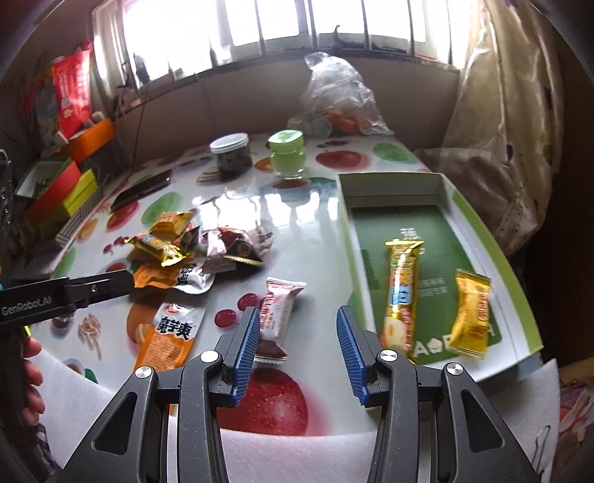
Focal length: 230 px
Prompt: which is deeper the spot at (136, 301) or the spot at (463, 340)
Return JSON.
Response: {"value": "spot at (136, 301)"}

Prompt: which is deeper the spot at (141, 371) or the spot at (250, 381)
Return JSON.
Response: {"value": "spot at (250, 381)"}

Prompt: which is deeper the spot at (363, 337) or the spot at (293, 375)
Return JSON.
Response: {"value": "spot at (293, 375)"}

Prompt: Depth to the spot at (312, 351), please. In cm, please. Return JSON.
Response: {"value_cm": 16.0}

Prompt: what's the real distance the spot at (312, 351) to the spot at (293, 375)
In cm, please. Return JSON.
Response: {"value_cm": 2.3}

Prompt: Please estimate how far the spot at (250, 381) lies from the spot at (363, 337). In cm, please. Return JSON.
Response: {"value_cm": 10.4}

